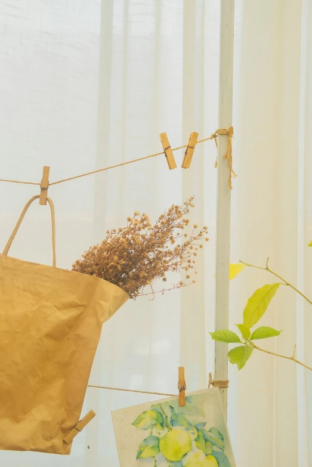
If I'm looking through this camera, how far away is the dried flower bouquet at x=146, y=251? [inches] 47.9 inches.
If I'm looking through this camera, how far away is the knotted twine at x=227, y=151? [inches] 49.2 inches.
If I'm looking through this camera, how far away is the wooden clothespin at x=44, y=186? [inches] 48.3 inches.
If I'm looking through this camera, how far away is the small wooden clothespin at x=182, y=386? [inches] 46.9 inches.
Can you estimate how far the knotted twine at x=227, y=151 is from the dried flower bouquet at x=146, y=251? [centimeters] 23.9 centimeters.
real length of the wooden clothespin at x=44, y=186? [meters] 0.072 meters.
